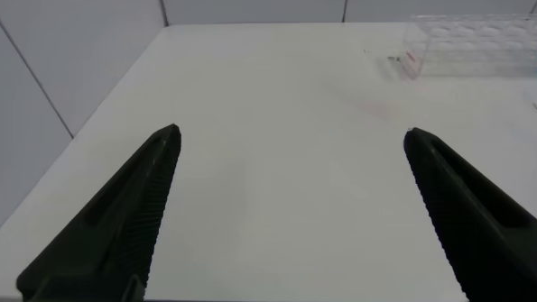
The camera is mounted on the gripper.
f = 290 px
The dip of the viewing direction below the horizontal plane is 45 degrees.
